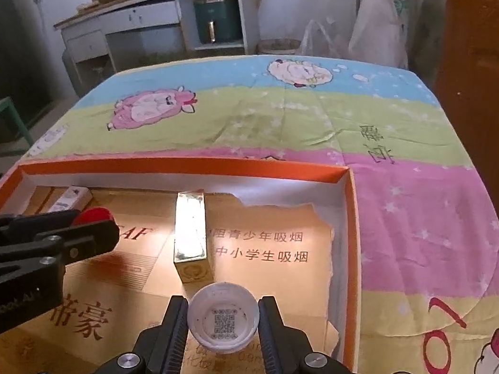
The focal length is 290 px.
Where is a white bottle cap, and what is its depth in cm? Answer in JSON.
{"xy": [224, 313], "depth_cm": 11.5}
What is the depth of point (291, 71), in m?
0.354
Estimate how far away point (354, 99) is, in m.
0.289
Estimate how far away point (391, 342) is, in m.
0.128
